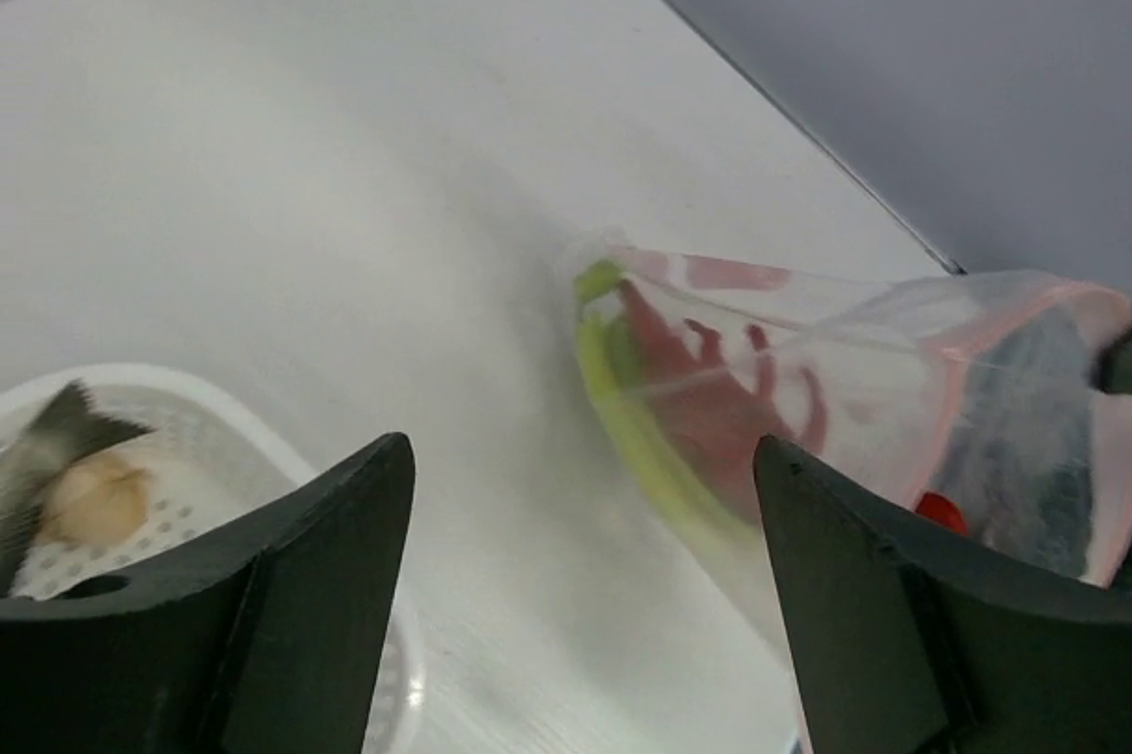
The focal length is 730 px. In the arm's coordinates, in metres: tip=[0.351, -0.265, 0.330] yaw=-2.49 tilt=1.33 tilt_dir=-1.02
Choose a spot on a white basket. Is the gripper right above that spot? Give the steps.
White basket: at (216, 464)
Going straight down, the gripper lands at: (386, 614)
Gap right in the picture ≈ -0.102 m
Gap up in the picture ≈ 0.070 m
Picture right, in the arm's axes = (cos(yaw), sin(yaw)) = (cos(-2.49), sin(-2.49)) = (-0.795, -0.606)
Picture up, in the arm's axes = (-sin(yaw), cos(yaw)) = (0.606, -0.795)
Move = gap right × picture right + gap up × picture up = -0.102 × (-0.795, -0.606) + 0.070 × (0.606, -0.795) = (0.124, 0.006) m
New position = tip + move = (0.351, -0.265) + (0.124, 0.006) = (0.475, -0.259) m
Distance to move = √(0.124² + 0.006²) = 0.124 m
Lined up (within 0.02 m)? 0.124 ≥ 0.02, so no
